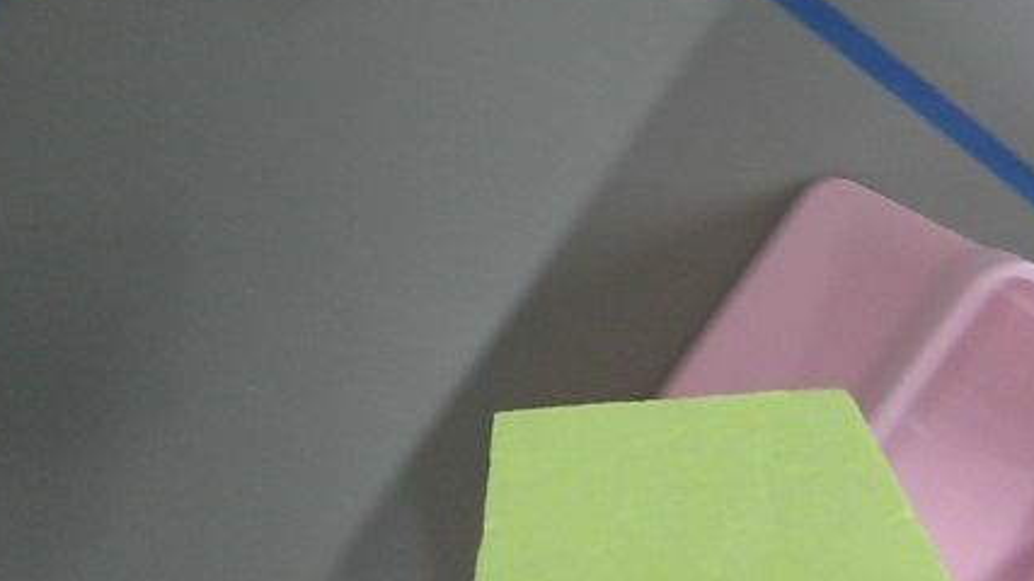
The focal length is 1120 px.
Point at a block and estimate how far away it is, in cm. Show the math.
Pixel: (703, 548)
Edge pixels: (483, 545), (931, 545)
Size in the image = 931 - 483 = 448 px
Actual size ≈ 5.4 cm
Depth = focal length · actual size / size in the image = 1120 · 5.4 / 448 = 13.5 cm
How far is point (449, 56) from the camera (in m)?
0.320
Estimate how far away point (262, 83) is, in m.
0.307
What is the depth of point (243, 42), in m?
0.303
